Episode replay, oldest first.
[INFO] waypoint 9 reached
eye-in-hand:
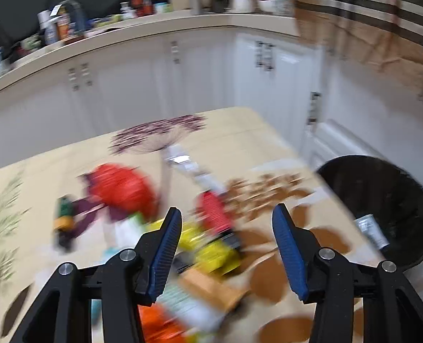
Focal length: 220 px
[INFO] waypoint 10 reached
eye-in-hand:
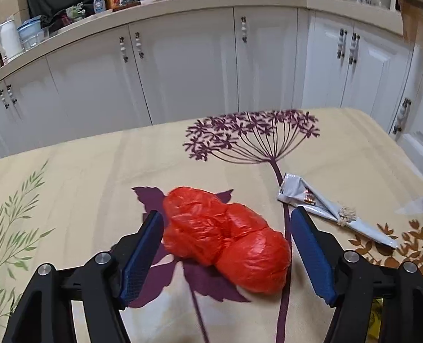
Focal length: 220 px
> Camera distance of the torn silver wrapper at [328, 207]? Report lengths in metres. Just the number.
0.157
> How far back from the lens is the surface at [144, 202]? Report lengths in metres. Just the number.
0.200
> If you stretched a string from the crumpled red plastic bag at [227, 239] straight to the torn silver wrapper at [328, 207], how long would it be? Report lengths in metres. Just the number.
0.088
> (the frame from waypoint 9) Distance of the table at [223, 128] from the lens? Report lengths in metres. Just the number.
0.362
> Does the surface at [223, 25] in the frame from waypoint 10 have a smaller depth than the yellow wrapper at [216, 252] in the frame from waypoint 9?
No
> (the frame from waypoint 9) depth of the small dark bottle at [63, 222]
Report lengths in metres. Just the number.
0.212
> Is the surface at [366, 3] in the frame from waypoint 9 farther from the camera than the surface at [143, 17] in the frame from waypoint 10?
No
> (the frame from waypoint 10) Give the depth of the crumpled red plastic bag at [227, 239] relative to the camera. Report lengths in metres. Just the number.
0.129
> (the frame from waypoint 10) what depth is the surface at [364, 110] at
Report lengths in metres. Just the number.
0.602
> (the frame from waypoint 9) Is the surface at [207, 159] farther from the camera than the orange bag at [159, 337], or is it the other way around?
surface at [207, 159]
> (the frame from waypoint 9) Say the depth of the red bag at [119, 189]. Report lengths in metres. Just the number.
0.226
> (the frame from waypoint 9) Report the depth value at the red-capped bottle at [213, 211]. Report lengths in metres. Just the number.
0.214
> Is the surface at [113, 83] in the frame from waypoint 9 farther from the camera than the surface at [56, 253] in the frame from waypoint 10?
Yes
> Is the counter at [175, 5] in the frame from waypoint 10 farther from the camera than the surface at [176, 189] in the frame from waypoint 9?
Yes
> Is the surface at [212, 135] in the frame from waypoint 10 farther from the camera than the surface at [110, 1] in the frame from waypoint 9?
No
